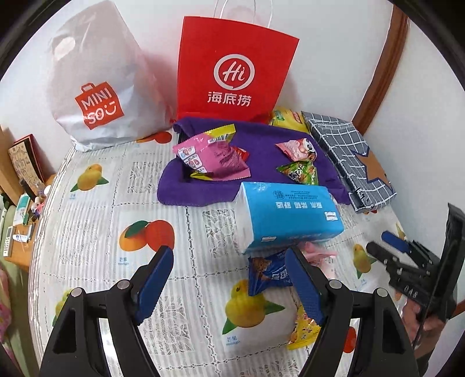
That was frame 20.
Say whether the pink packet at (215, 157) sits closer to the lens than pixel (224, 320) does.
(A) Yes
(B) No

B

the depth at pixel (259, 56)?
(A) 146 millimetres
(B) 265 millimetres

B

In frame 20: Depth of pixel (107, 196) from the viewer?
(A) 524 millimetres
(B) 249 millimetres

B

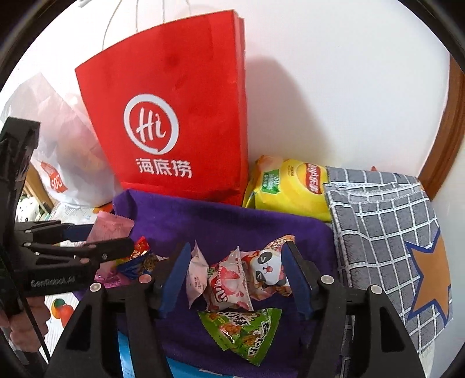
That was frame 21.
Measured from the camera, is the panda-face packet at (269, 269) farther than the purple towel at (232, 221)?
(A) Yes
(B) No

B

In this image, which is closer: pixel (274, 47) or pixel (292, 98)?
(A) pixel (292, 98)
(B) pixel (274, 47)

B

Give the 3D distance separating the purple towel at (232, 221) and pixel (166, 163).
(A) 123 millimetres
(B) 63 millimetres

A

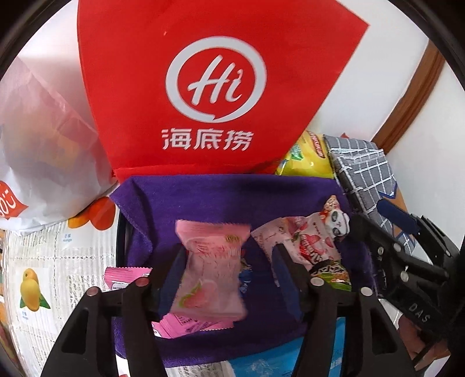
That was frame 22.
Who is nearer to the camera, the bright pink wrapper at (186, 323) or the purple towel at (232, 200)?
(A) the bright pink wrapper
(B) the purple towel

A

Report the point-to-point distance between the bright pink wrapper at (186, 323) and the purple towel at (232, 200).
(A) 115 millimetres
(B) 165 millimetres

B

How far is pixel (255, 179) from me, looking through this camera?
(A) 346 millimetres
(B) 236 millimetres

B

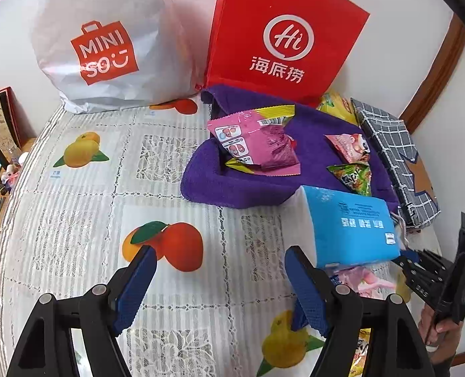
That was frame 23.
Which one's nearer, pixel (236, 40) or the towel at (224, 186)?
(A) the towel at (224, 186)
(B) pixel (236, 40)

A

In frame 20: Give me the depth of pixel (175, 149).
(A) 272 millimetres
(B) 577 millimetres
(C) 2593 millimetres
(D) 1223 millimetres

A

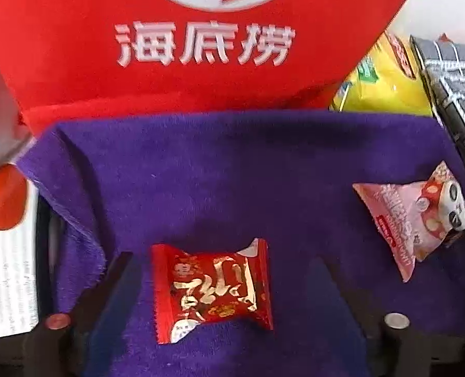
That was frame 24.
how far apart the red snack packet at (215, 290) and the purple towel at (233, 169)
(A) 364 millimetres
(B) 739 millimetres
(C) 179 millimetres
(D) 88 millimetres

D

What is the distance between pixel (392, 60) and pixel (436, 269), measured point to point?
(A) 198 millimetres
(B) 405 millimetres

A

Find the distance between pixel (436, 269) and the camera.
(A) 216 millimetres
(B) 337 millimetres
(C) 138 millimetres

A

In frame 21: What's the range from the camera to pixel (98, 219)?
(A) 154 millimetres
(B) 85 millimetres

A

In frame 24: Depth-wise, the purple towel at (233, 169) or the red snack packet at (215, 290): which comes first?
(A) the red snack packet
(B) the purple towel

A

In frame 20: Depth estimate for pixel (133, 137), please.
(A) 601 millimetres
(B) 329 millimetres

B

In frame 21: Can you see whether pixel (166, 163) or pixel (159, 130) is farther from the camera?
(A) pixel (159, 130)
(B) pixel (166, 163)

B

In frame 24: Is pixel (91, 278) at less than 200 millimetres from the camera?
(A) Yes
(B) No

A

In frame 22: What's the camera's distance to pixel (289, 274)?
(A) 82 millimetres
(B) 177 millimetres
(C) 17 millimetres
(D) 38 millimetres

A

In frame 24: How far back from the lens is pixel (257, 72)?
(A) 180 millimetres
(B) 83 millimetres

A

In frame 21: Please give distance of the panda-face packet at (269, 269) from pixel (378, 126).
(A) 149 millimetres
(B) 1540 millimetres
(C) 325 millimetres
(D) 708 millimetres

C

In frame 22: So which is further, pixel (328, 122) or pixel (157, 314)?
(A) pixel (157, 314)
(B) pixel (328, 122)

B

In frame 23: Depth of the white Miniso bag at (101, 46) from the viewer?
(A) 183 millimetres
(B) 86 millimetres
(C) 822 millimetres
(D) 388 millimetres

A

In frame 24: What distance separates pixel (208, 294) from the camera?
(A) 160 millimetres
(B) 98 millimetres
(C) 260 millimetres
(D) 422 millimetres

A

